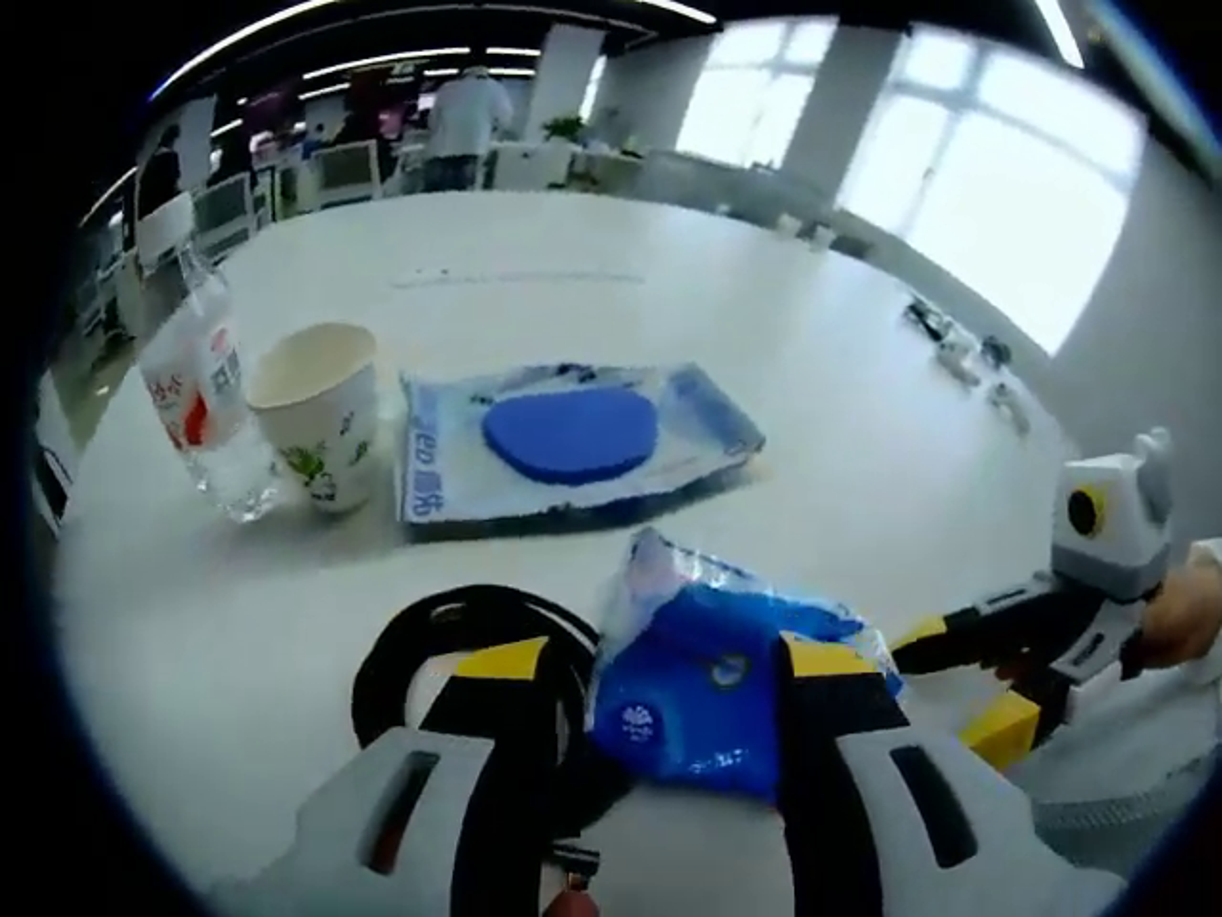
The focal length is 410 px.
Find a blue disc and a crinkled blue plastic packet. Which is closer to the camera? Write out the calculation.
Blue disc: at (587, 434), depth ≈ 23.6 cm
Crinkled blue plastic packet: at (684, 669), depth ≈ 13.0 cm
Compare the depths: 13.0 < 23.6
Closer: crinkled blue plastic packet
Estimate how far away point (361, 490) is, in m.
0.17
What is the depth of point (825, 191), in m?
2.12
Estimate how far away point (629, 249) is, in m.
0.54
